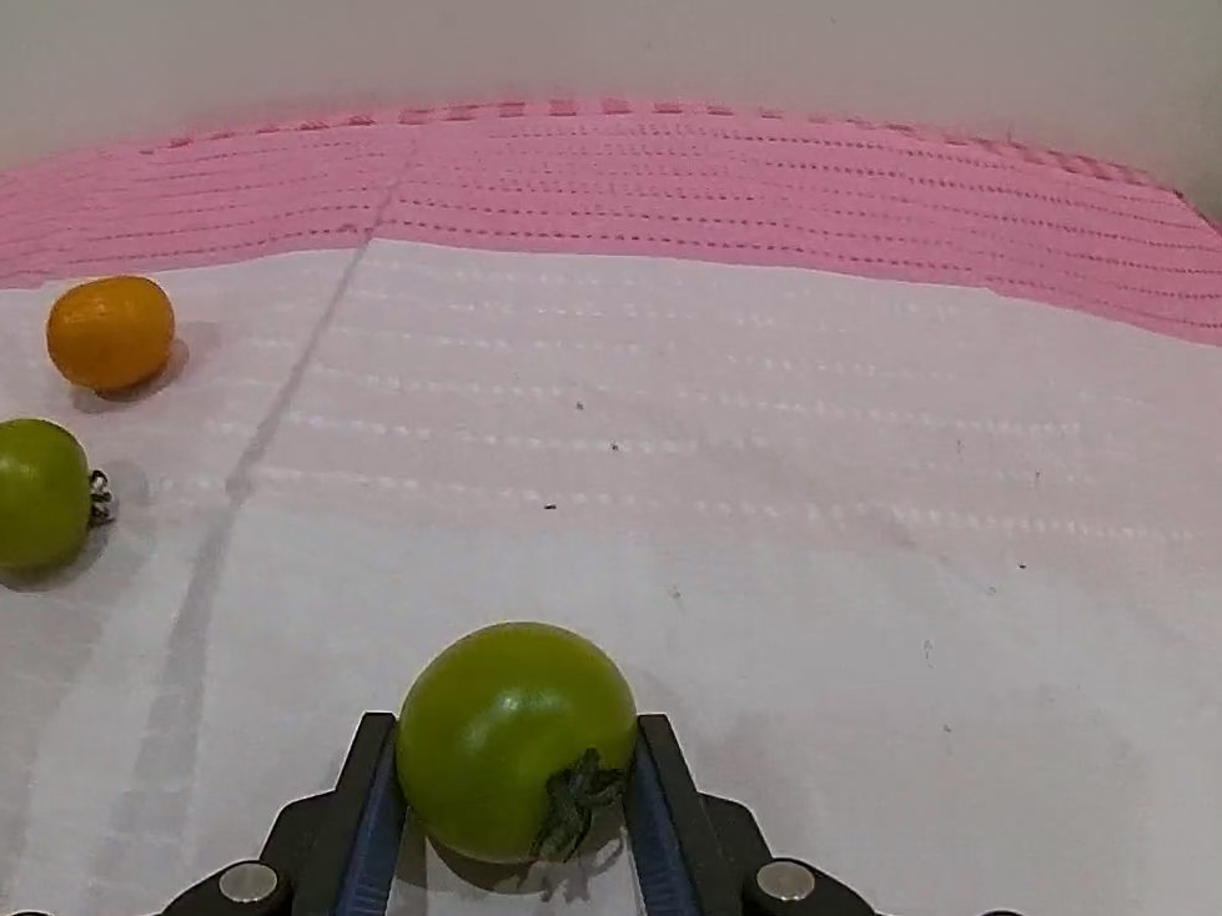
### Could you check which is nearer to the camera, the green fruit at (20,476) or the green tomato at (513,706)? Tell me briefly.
The green tomato is closer.

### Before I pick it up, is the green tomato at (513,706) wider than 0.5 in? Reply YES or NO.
YES

